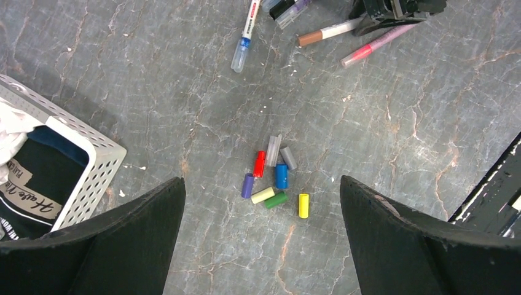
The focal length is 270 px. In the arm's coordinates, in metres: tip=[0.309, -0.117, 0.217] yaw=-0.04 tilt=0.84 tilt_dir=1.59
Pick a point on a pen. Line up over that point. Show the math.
Pen: pixel (241, 50)
Spot straight below the gripper: (271, 156)
Error right in the image ≈ -0.038 m
Error up in the image ≈ 0.136 m
Image right, in the arm's axes = (cos(yaw), sin(yaw)) = (cos(-0.04), sin(-0.04)) = (0.999, -0.040)
Image up, in the arm's axes = (-sin(yaw), cos(yaw)) = (0.040, 0.999)
Move = error right × image right + error up × image up = -0.038 × (0.999, -0.040) + 0.136 × (0.040, 0.999) = (-0.033, 0.137) m
New position = tip + move = (0.309, -0.117) + (-0.033, 0.137) = (0.276, 0.020) m
Distance to move = √((-0.033)² + 0.137²) = 0.141 m
Lined up before the move (within 0.02 m)? 0.141 ≥ 0.02, so no
